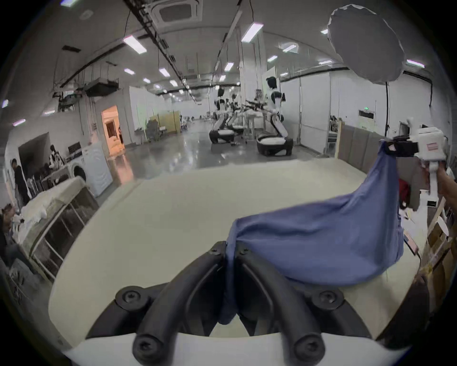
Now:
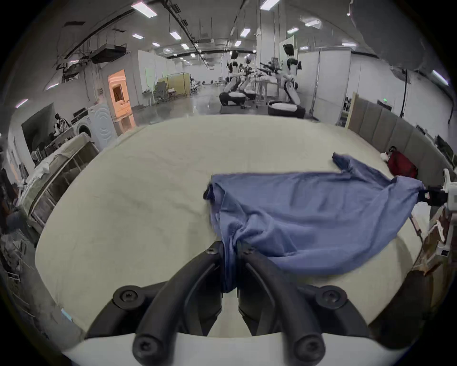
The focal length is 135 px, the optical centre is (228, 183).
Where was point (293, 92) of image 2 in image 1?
[279, 125]
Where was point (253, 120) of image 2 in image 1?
[248, 173]
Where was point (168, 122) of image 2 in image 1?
[163, 177]
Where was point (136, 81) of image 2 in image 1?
[128, 118]
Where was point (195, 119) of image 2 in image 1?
[190, 174]
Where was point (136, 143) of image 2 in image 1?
[134, 205]
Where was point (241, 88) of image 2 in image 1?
[229, 123]
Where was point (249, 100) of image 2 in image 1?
[238, 136]
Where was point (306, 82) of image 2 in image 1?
[290, 110]
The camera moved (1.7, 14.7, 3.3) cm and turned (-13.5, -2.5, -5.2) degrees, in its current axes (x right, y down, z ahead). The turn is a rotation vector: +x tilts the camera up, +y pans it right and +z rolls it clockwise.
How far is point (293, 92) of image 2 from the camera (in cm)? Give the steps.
Match in image 1: (279, 125)
Lens distortion: too large to triangulate
Estimated depth: about 192.1 cm
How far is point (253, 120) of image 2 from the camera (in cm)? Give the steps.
Match in image 1: (248, 173)
Lens distortion: too large to triangulate
Estimated depth: about 79.2 cm
